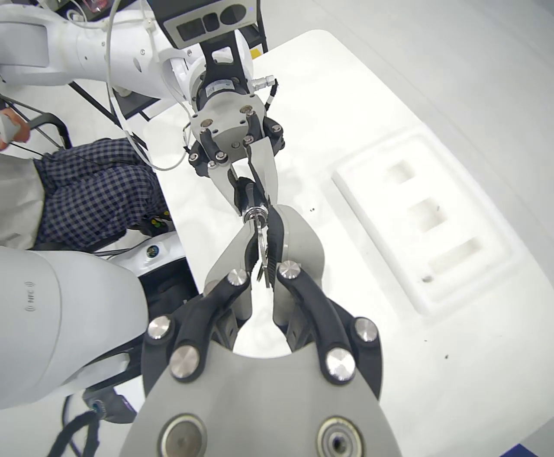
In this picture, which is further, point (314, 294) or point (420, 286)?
point (420, 286)

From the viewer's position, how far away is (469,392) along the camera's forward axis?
300 mm

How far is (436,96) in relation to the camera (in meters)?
1.027

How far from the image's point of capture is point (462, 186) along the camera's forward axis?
0.365 metres

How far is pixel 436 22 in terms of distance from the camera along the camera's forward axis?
3.735 feet

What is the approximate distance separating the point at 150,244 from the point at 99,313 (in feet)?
1.583

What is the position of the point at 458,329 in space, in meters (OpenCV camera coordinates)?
(0.327, 0.193, 0.330)

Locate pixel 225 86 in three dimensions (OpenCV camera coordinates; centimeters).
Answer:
(-4.7, -13.8, 20.9)

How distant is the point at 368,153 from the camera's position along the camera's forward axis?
1.331ft

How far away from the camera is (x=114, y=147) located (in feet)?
2.300

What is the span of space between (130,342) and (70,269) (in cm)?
17.1

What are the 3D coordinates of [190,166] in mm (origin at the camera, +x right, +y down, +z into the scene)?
(-203, -132, 516)

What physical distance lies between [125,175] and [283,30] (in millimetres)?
1444

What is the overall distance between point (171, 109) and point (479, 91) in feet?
4.989

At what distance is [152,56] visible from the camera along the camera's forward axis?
253 millimetres

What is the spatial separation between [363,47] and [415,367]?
5.199 ft

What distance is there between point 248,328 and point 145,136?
56.4 cm

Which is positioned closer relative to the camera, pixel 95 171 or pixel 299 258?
pixel 299 258

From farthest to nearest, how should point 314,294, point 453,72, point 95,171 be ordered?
point 453,72 → point 95,171 → point 314,294

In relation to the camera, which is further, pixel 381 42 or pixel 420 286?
pixel 381 42

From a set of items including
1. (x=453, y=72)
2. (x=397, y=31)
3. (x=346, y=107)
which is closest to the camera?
(x=346, y=107)

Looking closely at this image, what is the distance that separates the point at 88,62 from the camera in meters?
0.273

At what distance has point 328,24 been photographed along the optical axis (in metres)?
1.278
